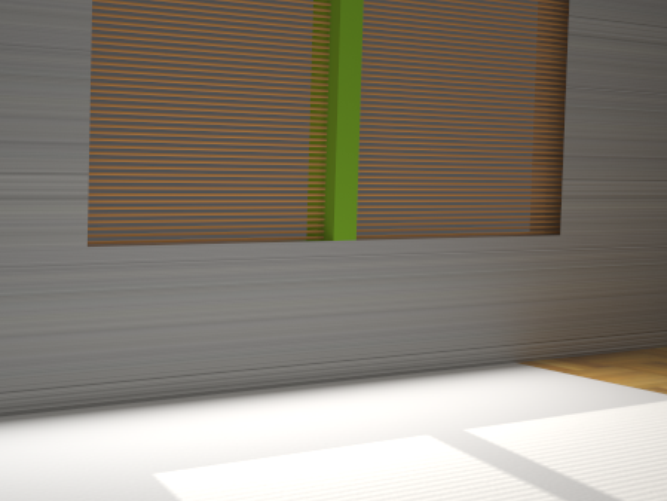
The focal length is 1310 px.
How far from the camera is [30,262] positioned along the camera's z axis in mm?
5210

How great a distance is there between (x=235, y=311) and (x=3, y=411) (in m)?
1.14

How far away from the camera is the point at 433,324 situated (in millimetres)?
6553

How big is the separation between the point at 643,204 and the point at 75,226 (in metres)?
3.53

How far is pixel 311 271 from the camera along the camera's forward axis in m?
6.06

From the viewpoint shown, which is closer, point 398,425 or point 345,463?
point 345,463

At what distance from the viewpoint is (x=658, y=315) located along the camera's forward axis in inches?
300

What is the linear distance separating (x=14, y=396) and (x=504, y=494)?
2.06 meters

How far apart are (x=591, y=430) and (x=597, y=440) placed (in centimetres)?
19

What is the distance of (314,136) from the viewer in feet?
20.4

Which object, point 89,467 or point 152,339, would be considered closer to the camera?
point 89,467

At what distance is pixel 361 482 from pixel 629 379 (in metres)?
2.56

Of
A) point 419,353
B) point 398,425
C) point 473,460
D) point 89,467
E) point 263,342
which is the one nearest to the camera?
point 89,467

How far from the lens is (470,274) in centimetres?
668

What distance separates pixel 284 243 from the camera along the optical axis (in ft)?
19.6

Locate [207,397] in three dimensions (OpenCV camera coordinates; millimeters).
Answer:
(-549, 638, 5711)

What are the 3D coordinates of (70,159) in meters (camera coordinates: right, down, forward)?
(-1.06, -0.37, 5.28)

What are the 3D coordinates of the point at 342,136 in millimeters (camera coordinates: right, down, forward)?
(41, -534, 6110)

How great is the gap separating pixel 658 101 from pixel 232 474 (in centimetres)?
409

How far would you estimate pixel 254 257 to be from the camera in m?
5.87

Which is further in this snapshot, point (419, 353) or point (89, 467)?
point (419, 353)

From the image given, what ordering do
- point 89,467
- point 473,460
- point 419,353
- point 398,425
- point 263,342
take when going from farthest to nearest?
1. point 419,353
2. point 263,342
3. point 398,425
4. point 473,460
5. point 89,467

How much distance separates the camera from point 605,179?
7.24m
